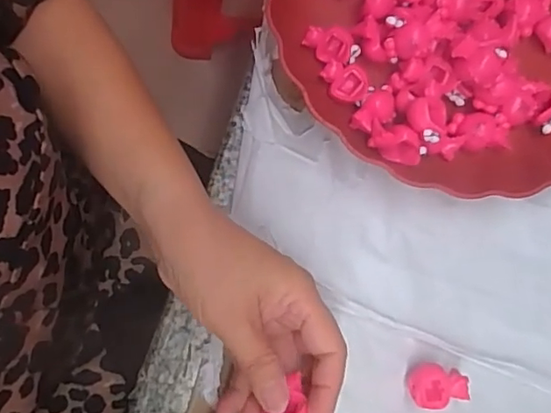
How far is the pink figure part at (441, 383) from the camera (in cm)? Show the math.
Edges: (406, 386), (469, 386)
Physical span ≈ 3.7 cm
Span in the image = 469 - 406 = 63 px
Focal length ≈ 540 px
Depth = focal length * physical span / span in the image = 540 * 3.7 / 63 = 31.7 cm
